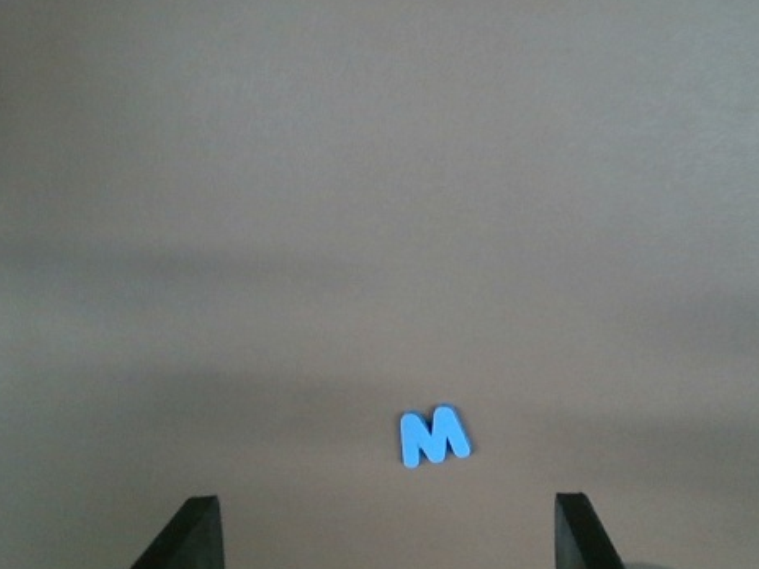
<question>Distance the end effector must still advance to come level with the blue letter? Answer in a sentence.</question>
<answer>To be level with the blue letter, the gripper must still advance 183 mm.</answer>
<question>Exercise: find the lateral displacement from the fingertips to the blue letter. Answer in a sentence.</question>
<answer>The off-center distance of the blue letter from the gripper centerline is 22 mm to the right.</answer>
